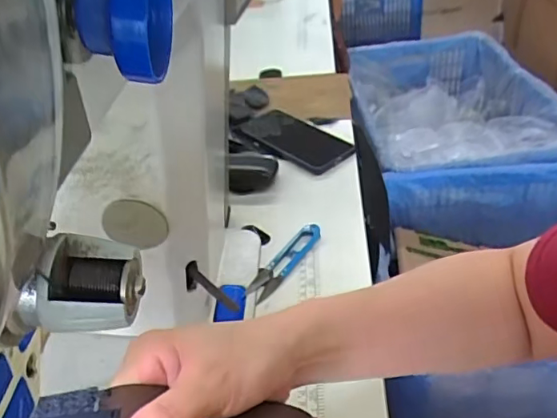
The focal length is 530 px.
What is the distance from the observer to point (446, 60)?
1.815m

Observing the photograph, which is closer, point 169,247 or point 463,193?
point 169,247

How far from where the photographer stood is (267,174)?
0.681 metres

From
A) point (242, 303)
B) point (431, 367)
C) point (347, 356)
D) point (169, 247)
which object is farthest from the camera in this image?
point (242, 303)

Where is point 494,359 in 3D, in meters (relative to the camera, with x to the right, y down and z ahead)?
(0.162, 0.114, 0.392)

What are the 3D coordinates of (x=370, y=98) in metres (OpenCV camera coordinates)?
(0.304, -0.361, 1.736)

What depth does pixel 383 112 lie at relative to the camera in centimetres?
170.6

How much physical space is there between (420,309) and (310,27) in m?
1.309

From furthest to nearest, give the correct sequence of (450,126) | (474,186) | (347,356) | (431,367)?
(450,126)
(474,186)
(431,367)
(347,356)

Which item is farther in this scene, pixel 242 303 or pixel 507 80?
pixel 507 80

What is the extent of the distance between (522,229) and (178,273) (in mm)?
878

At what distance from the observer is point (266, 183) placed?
679mm

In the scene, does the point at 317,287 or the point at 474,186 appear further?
the point at 474,186

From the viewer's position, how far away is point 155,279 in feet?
1.411

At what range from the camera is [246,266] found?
56.2 cm

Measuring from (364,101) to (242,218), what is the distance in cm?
116.2

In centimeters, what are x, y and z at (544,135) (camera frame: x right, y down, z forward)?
(58.9, -16.2, 115.2)

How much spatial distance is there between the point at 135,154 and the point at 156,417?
17.7 cm

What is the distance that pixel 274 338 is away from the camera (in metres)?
0.288

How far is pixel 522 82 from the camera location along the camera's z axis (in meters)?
1.398

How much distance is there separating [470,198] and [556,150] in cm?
19.9

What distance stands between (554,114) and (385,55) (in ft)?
3.102

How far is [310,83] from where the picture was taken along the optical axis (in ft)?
3.375
